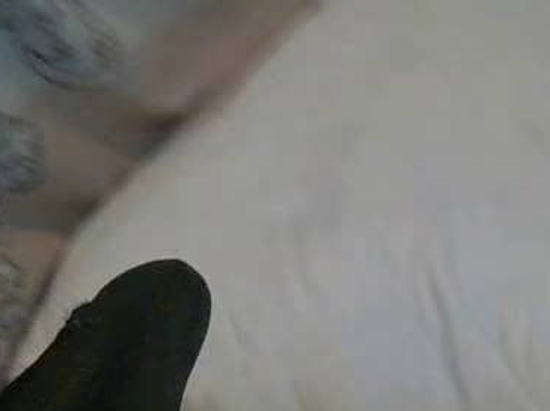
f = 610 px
- Which one's further back, pixel <281, 215> or pixel <427, 344>?
- pixel <281, 215>
- Does the gap between the lens and pixel <350, 288> exceed 20 centimetres? Reply YES or NO.
- YES
- How far does pixel <477, 389> lie from the point of view of this shot? Write numbers in words.
- thirty-two centimetres
- In this photo, does pixel <488, 242> lie less than 50 centimetres from the point the shot was taken from? Reply YES or NO.
- YES
